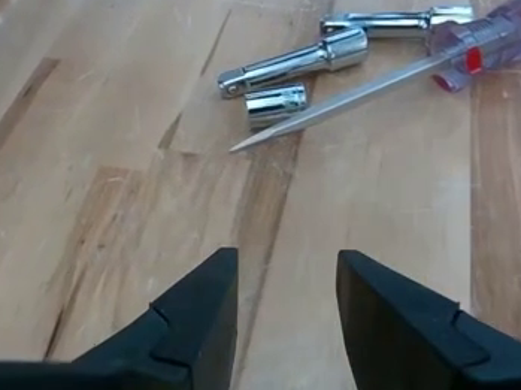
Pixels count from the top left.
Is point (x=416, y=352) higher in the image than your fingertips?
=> No.
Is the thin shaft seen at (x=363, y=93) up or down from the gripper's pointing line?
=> You'd move up.
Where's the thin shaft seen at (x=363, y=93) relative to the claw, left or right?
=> For the thin shaft seen at (x=363, y=93), it's right.
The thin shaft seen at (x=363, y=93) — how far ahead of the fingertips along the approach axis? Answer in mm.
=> It's 122 mm.
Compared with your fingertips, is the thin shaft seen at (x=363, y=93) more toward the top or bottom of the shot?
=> The thin shaft seen at (x=363, y=93) is nearer the top of the shot than the fingertips.
